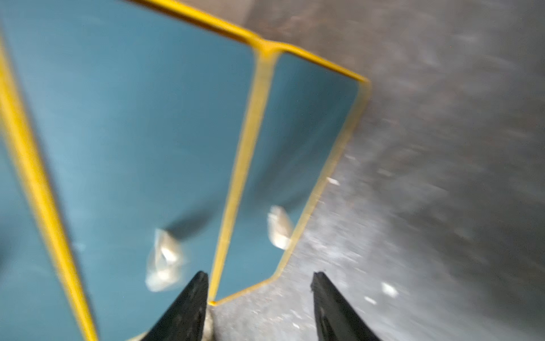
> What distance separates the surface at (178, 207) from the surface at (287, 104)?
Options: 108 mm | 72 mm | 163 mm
72 mm
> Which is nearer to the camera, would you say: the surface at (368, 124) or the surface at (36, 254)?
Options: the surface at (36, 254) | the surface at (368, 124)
the surface at (36, 254)
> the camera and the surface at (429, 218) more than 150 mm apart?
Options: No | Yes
No
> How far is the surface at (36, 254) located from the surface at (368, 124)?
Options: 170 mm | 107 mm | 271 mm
170 mm
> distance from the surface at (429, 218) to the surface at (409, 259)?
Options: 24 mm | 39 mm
24 mm
